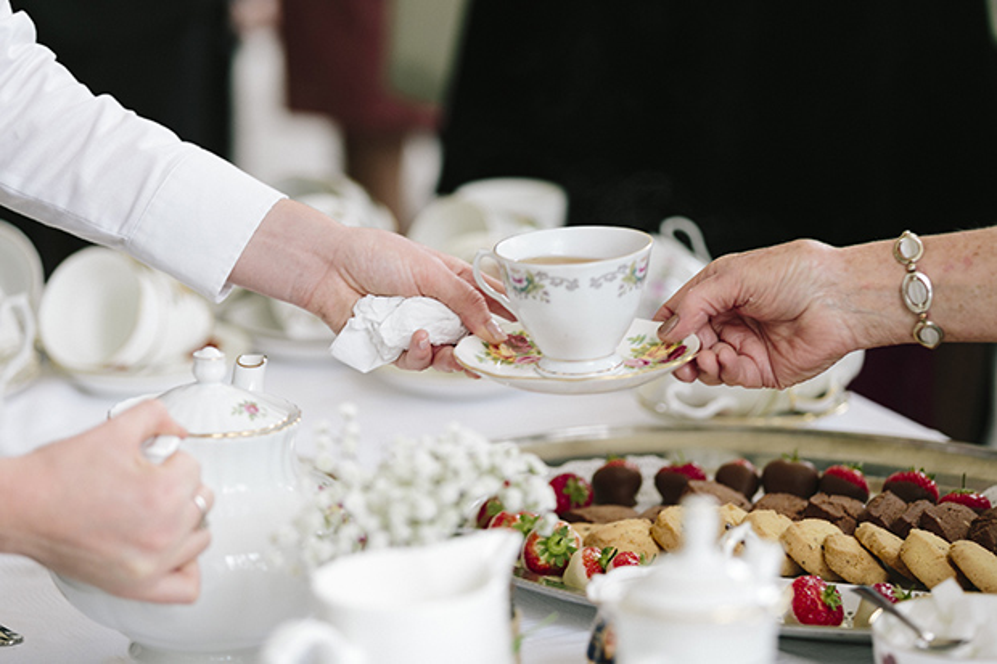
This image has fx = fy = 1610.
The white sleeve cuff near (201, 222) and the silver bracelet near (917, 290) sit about 0.423m from each other.
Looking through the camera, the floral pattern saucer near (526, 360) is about 0.943m away.
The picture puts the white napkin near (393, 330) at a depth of 0.959m.
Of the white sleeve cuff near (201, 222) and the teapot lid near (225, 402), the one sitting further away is the white sleeve cuff.
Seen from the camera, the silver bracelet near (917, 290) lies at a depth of 0.935m.
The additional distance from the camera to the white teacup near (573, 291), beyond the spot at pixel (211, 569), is 0.138m.
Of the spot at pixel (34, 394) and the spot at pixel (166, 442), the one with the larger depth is the spot at pixel (34, 394).
